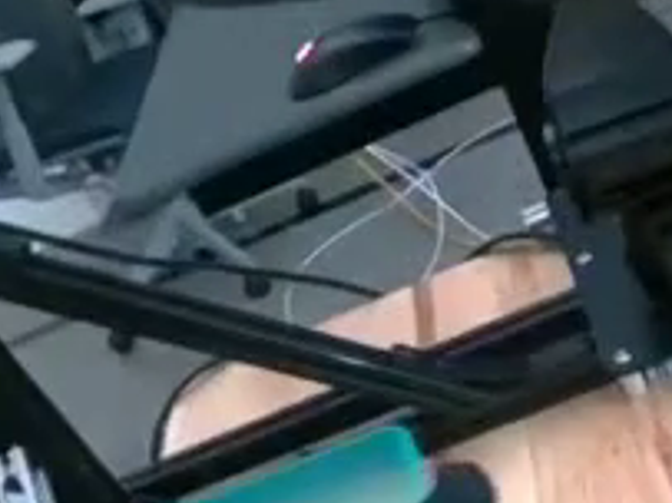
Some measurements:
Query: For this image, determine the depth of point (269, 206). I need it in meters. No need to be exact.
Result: 3.2 m
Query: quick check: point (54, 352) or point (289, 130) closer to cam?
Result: Point (289, 130)
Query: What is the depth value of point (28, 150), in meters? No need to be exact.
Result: 2.7 m
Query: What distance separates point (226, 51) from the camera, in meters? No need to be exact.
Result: 1.2 m
